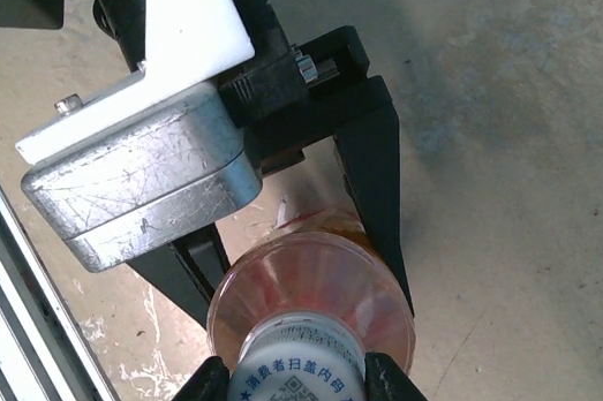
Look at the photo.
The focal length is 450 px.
I need to move sideways to line up with the bottle, and the move is 0.6 centimeters to the right.
The white QR-printed cap is located 0.7 centimeters from the end effector's fingertips.
The bottle lies ahead of the gripper tips, along the gripper axis, by 3.3 centimeters.
